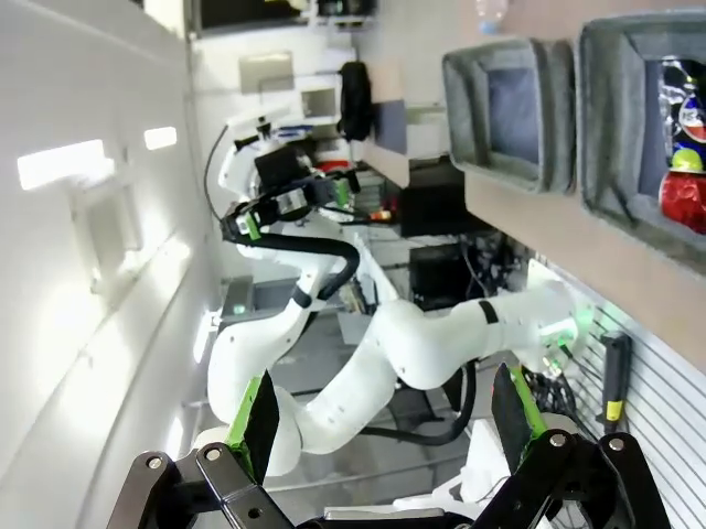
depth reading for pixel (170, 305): 364cm.
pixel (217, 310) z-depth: 548cm.
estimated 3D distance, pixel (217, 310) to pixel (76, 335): 355cm.
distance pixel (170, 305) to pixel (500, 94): 366cm.
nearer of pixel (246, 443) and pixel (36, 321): Pixel (246, 443).
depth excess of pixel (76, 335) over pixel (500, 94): 130cm.
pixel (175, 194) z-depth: 428cm.
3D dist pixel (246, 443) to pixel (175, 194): 469cm.
